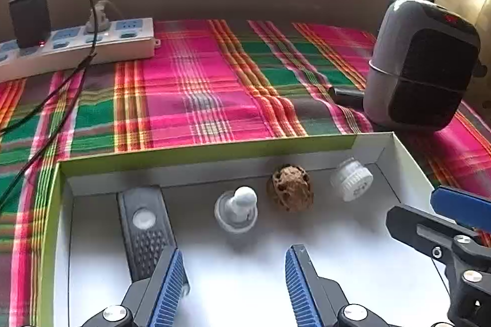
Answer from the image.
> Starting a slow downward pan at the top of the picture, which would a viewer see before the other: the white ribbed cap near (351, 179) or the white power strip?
The white power strip.
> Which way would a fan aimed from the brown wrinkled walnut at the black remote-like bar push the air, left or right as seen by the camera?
Left.
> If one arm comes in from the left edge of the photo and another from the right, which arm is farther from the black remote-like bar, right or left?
Right.
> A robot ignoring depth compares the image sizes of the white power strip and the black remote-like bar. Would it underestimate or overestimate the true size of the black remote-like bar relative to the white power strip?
Overestimate.
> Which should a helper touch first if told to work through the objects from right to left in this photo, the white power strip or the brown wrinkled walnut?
The brown wrinkled walnut.
